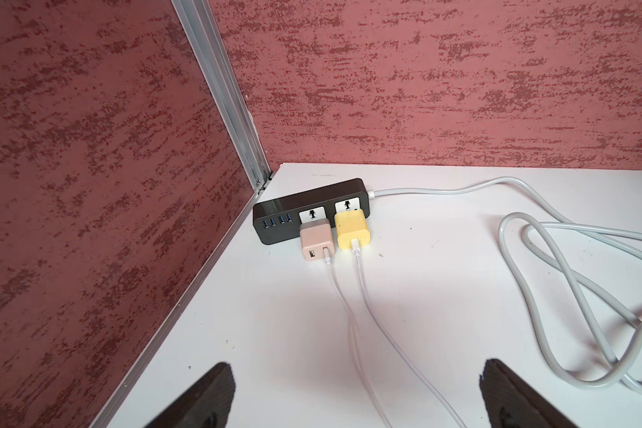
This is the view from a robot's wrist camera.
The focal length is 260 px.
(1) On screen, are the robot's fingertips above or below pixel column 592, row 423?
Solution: above
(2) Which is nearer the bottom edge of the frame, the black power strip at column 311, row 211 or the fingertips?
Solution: the fingertips
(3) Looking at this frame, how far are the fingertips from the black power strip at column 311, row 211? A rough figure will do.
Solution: 27 centimeters
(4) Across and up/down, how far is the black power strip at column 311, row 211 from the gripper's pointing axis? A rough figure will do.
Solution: left: 6 centimeters; down: 5 centimeters
